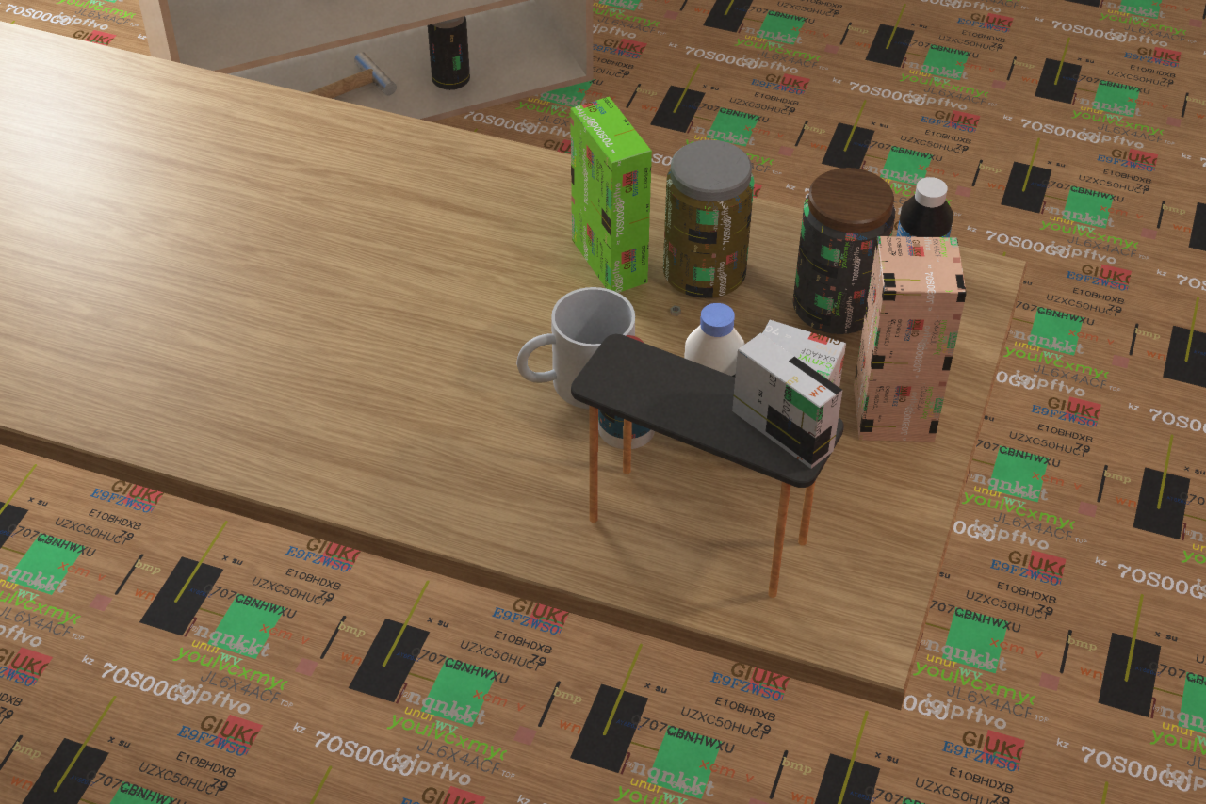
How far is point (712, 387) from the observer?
1.486 metres

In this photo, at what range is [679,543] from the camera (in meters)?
1.587

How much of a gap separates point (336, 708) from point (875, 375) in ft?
3.532

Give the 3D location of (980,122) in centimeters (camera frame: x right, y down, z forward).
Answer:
(68.2, -50.5, 322.4)

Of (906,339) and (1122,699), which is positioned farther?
(1122,699)

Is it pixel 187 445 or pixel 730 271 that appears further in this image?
pixel 730 271

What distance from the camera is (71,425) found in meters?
1.678

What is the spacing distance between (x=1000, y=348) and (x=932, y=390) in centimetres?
16.8

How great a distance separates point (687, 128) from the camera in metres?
3.209

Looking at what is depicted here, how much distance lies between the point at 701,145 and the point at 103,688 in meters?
1.201

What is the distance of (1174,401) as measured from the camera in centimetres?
276.6

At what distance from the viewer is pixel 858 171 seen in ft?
5.576

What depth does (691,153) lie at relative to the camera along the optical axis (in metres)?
1.726

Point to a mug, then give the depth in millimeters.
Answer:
(580, 325), 1714 millimeters

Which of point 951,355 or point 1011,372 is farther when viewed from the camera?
point 1011,372

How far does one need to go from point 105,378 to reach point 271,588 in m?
0.848

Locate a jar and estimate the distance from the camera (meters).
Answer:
[840, 248], 1.672 meters

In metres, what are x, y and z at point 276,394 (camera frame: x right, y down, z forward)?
(-0.312, -0.007, 1.705)

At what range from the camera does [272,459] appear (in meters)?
1.650
